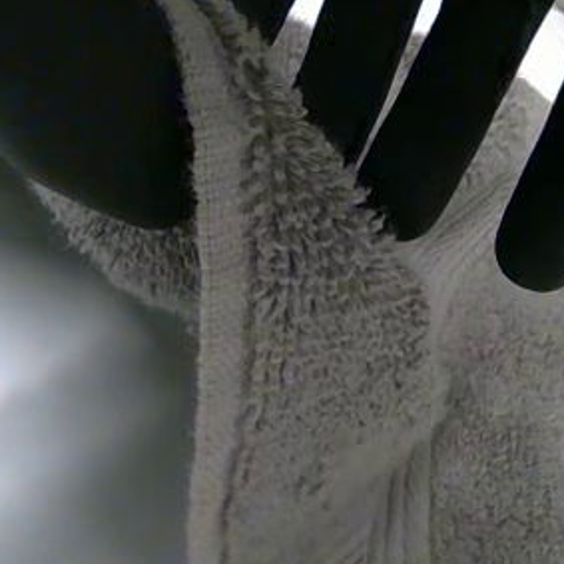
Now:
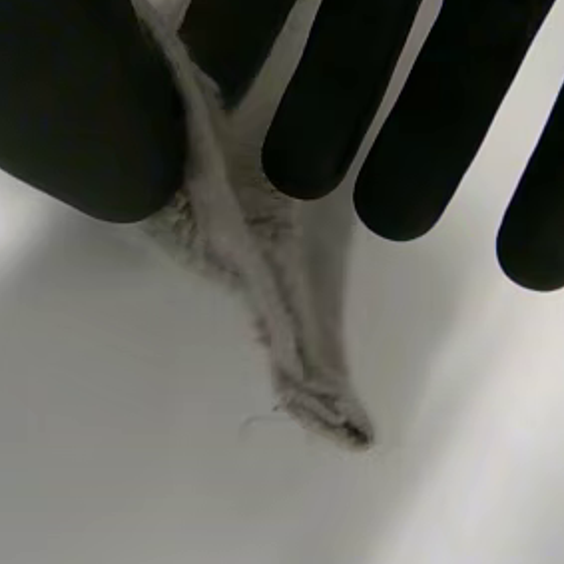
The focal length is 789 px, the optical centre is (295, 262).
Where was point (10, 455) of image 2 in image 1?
out of view
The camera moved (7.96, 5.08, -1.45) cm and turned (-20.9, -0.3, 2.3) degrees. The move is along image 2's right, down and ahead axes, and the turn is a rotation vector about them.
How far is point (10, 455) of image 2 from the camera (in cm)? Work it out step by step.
Match in image 1: out of view, so can't triangulate
Estimated depth ≈ 18.4 cm
